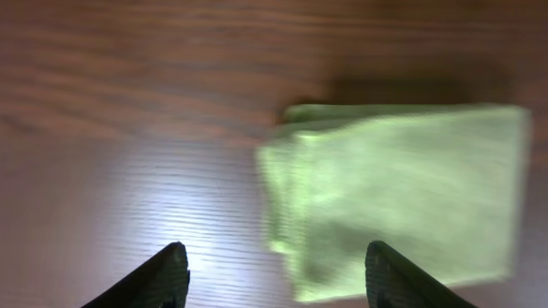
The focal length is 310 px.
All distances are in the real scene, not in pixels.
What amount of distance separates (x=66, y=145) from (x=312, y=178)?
17.8 centimetres

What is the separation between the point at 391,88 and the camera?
20.0 centimetres

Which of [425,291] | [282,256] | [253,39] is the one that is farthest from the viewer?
[282,256]

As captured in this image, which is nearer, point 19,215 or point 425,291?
point 425,291

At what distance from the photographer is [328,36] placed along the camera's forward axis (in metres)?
0.194

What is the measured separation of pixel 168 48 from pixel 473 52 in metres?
0.197

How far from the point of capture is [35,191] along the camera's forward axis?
226 millimetres

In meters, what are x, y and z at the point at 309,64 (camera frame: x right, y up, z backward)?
(0.023, 0.059, -0.198)

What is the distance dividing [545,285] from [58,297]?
0.383m

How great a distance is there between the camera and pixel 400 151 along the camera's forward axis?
17.7 centimetres

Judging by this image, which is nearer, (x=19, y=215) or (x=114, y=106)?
(x=114, y=106)

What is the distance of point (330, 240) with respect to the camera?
0.189 meters

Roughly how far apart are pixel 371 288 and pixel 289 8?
167 millimetres

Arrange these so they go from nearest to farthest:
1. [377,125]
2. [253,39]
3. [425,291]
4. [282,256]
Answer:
1. [425,291]
2. [377,125]
3. [253,39]
4. [282,256]

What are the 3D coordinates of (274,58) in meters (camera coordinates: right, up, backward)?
(0.000, 0.062, -0.198)

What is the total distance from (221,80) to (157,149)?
67 millimetres

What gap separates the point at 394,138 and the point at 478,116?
0.046 metres

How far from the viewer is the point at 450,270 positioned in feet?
0.625

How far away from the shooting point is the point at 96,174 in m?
0.221

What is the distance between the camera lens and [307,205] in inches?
7.37

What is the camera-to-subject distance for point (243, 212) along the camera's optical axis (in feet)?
0.735

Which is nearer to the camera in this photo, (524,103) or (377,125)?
(377,125)

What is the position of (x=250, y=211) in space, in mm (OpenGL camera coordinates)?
(-17, -42, -224)
